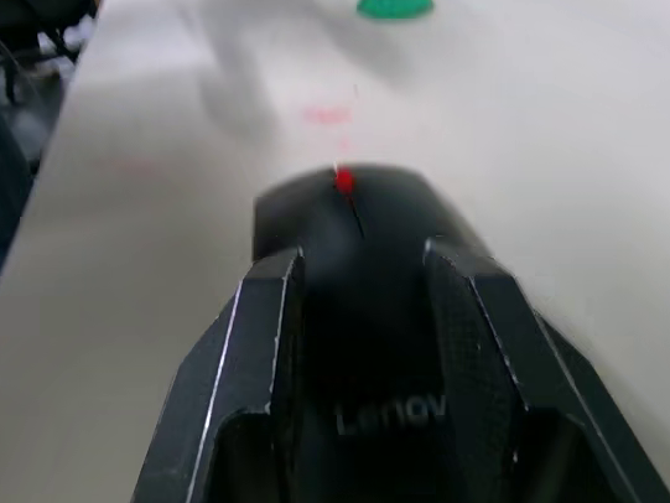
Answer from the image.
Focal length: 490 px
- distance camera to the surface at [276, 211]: 5.1 inches.
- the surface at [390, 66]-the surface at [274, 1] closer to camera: The surface at [390, 66].
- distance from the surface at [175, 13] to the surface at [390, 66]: 6.7 inches.
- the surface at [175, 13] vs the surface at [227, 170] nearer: The surface at [227, 170].
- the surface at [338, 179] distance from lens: 5.2 inches.
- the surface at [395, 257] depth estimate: 4.1 inches.
